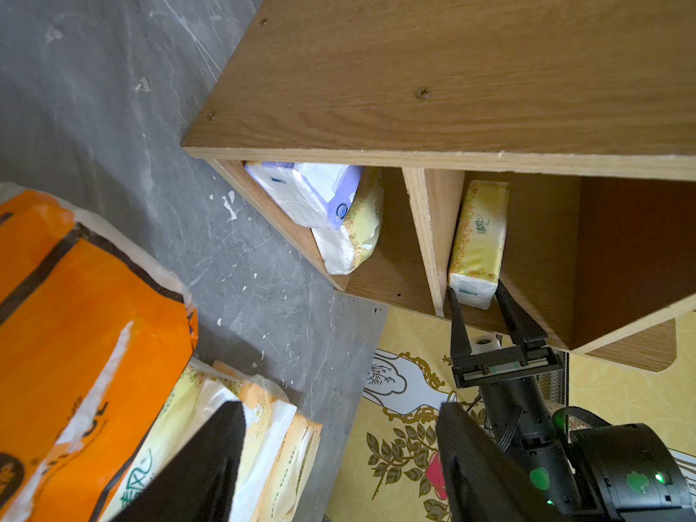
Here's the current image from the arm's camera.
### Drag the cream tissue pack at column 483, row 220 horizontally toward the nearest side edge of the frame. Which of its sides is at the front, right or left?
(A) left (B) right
B

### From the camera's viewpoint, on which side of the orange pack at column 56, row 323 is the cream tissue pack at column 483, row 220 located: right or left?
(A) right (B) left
A

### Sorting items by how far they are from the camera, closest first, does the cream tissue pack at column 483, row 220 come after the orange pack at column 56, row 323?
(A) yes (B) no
A

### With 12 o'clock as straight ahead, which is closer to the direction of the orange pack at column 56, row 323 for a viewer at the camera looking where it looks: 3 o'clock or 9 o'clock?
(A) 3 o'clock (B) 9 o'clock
B

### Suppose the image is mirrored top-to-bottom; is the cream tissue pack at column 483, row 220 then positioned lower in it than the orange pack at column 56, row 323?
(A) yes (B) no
A

